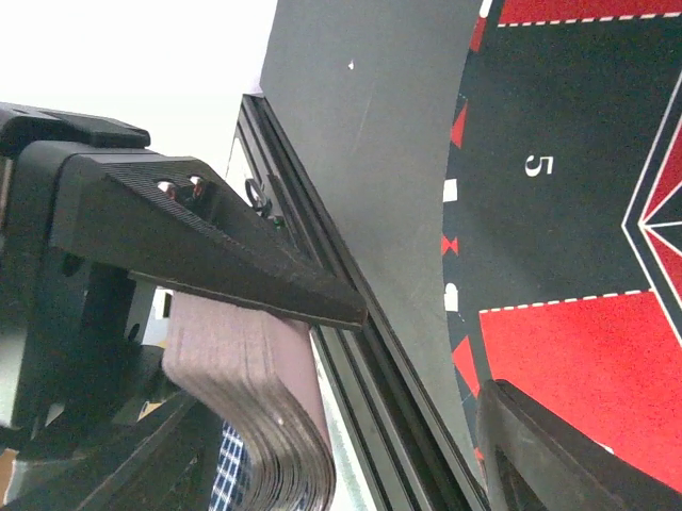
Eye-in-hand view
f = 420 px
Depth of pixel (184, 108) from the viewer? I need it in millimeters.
616 millimeters
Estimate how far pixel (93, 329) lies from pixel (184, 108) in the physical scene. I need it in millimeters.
566 millimeters
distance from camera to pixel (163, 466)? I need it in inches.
2.6 inches
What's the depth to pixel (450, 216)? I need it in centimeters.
22.7 centimeters
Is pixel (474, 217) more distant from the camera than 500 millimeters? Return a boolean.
False
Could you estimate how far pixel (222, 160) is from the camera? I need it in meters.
0.693 meters
